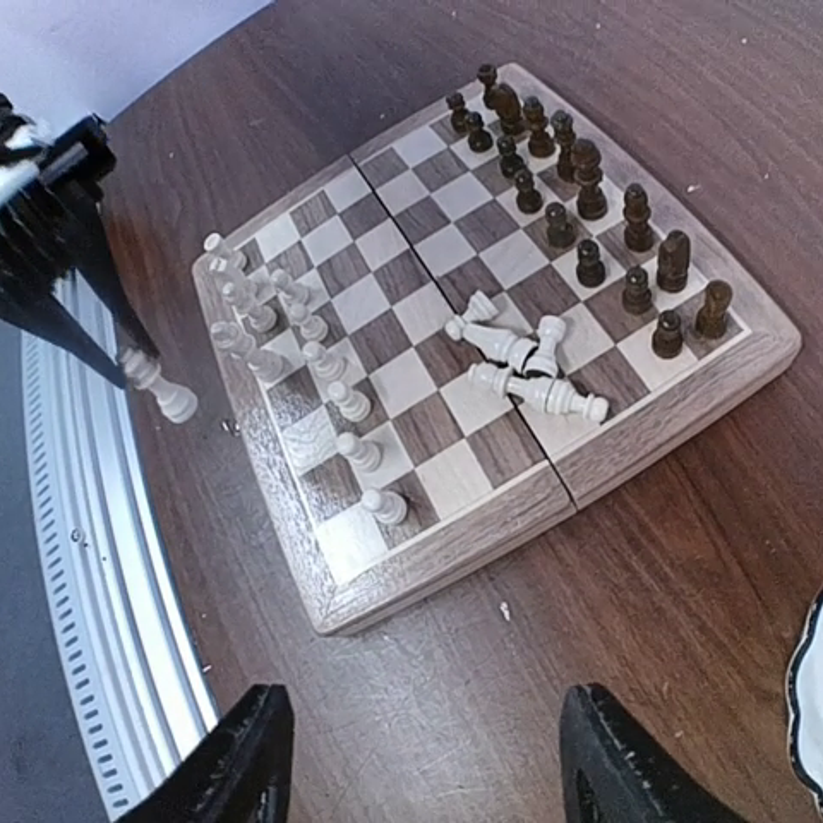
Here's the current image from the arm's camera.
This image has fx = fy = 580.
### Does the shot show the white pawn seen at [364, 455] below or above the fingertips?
The white pawn seen at [364, 455] appears above the fingertips in the shot.

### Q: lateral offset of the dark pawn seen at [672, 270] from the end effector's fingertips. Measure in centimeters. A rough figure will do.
The left-right offset of the dark pawn seen at [672, 270] with respect to the end effector is 12 cm right.

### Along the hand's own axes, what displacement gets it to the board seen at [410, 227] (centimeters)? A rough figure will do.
The arm brings its fingertips to the board by translating the gripper 1 cm left, 5 cm up and 30 cm forward.

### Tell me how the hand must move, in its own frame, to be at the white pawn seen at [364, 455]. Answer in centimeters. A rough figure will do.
The hand-frame displacement from the fingertips to the white pawn seen at [364, 455] is 3 cm left, 5 cm down and 20 cm forward.

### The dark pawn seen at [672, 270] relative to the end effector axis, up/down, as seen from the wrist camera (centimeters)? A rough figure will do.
To bring the jaws onto the dark pawn seen at [672, 270] vertically in the wrist view, the gripper should travel 4 cm up.

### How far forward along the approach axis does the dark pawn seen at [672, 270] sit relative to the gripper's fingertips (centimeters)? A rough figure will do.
Looking down the gripper's axis, the fingertips are behind the dark pawn seen at [672, 270] by 20 cm.

